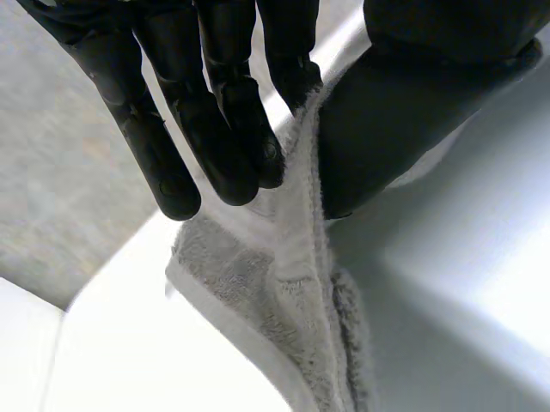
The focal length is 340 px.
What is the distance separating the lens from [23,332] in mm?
476

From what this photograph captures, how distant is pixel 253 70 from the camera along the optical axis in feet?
2.136

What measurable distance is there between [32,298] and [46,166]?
0.221 meters

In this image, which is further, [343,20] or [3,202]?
[343,20]

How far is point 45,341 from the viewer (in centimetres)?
49.6

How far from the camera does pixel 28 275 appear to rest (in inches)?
22.56

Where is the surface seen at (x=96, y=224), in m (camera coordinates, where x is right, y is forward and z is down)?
(-0.320, 0.600, 0.028)

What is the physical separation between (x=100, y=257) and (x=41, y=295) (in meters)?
0.112

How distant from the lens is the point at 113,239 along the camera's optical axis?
0.619m

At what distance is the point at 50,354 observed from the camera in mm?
479

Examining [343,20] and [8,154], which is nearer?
[8,154]

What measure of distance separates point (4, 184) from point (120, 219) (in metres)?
0.179

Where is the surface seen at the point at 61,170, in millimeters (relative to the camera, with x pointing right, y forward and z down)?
(-357, 557, -64)

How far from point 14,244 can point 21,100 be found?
0.763ft

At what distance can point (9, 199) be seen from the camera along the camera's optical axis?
0.536 m

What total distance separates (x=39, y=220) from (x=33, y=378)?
0.256m

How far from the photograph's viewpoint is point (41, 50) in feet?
1.664

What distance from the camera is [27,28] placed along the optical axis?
495 millimetres

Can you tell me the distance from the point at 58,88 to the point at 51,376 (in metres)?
0.423

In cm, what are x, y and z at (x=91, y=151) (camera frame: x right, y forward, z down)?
(-31.3, 56.9, -9.8)
